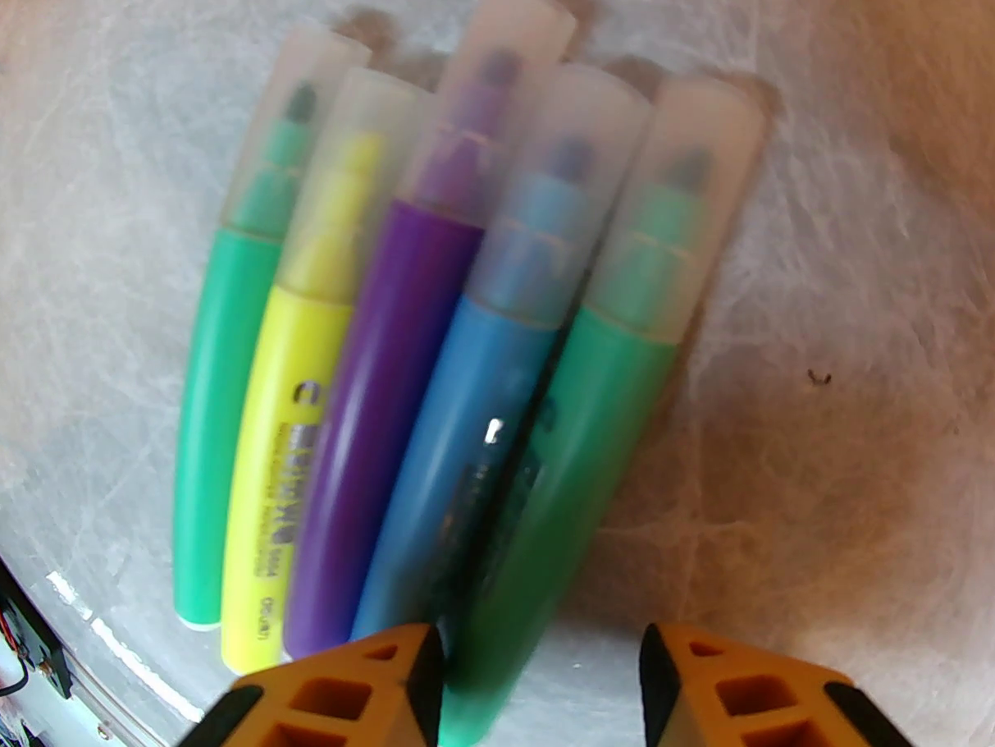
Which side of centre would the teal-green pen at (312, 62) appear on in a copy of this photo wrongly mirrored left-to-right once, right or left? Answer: right
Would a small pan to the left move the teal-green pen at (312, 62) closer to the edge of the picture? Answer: no
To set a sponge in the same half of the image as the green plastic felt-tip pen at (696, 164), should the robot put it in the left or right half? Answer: right
